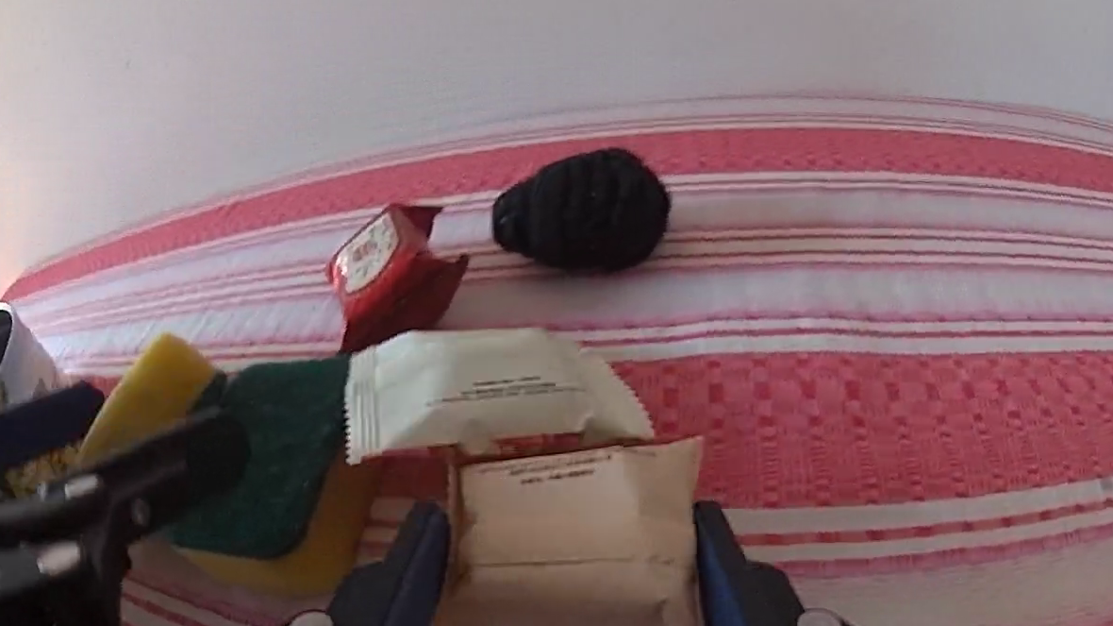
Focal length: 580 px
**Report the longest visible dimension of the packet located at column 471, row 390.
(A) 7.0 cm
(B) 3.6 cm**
(A) 7.0 cm

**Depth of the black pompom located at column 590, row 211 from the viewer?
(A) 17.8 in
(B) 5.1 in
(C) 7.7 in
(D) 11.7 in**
(C) 7.7 in

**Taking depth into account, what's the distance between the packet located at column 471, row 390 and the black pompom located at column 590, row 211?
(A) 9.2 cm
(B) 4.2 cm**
(A) 9.2 cm

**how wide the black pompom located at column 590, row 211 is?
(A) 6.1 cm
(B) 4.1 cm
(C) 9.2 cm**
(B) 4.1 cm

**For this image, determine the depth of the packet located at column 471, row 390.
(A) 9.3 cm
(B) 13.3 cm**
(B) 13.3 cm

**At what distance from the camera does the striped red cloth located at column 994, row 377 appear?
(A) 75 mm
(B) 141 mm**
(B) 141 mm

